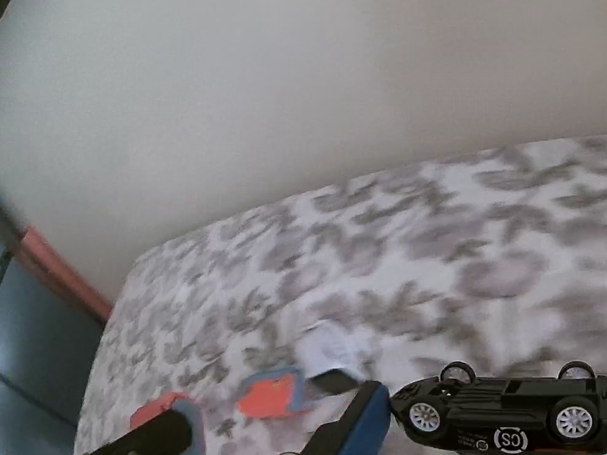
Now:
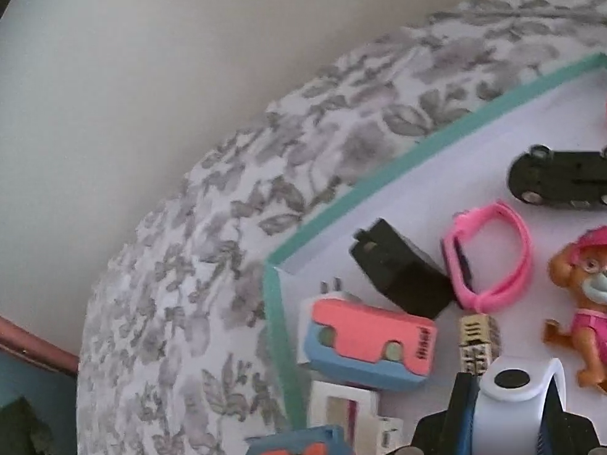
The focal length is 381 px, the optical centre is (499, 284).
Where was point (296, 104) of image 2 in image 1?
[470, 188]
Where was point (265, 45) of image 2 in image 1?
[437, 88]
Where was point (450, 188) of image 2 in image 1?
out of view
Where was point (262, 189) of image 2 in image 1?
[421, 306]
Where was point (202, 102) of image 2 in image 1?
[334, 124]
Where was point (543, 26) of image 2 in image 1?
out of view
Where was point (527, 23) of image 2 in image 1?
out of view
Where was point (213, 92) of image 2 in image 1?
[352, 118]
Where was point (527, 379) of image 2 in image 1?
out of view
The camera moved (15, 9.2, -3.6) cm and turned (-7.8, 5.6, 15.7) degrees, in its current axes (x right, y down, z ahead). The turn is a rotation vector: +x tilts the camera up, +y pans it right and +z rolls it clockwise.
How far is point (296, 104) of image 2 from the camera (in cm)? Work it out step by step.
Same point in image 1: (470, 188)
Lens distortion: too large to triangulate
Depth by eye ≈ 36.7 cm
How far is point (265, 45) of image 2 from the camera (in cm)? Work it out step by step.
Same point in image 1: (437, 88)
Lens distortion: too large to triangulate
Depth by eye ≈ 35.7 cm
